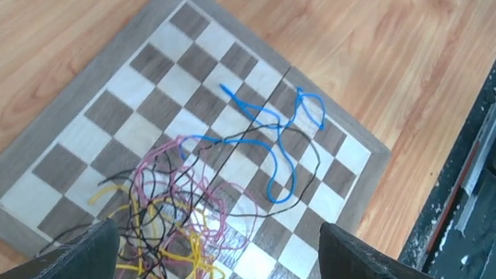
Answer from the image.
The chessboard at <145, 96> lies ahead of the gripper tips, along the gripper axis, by 196 mm.
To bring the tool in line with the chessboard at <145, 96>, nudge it left.
